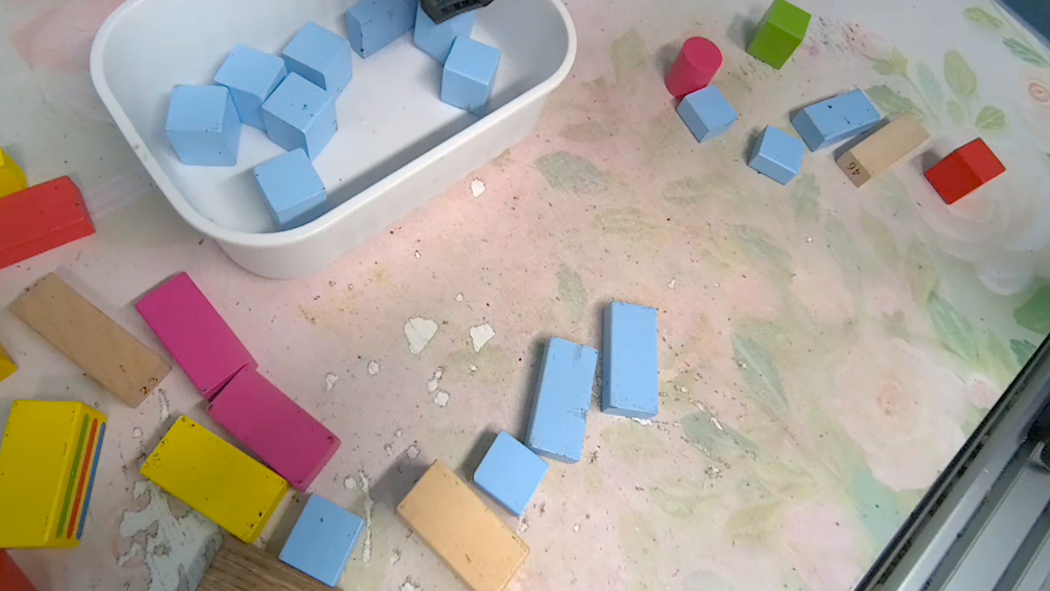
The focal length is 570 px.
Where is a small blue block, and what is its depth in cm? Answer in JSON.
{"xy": [510, 471], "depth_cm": 28.9}
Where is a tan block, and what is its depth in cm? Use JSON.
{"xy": [462, 530], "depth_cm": 26.0}
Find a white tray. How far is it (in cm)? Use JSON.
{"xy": [380, 198], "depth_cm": 28.4}
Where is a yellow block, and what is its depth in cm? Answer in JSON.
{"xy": [213, 478], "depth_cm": 26.4}
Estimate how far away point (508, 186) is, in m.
0.367
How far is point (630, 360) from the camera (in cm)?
32.4
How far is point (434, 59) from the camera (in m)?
0.388
